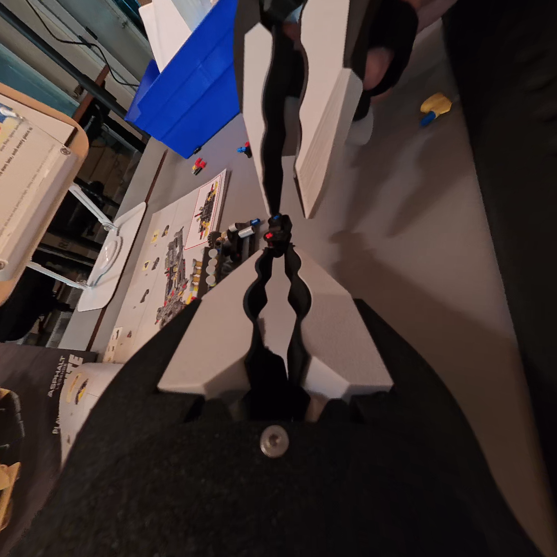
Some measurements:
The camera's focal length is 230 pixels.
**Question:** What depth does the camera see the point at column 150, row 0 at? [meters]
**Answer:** I'd say 2.889 meters.

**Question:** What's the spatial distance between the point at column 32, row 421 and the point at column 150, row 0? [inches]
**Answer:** Estimated: 182.7 inches.

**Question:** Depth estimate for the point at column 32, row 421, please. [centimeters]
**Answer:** Close to 27.6 centimeters.

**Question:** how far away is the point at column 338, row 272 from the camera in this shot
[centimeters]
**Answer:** Looks like 16.9 centimeters.

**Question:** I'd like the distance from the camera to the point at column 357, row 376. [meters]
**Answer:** It's 0.067 meters away.

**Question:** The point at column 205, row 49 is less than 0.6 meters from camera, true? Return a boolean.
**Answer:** true

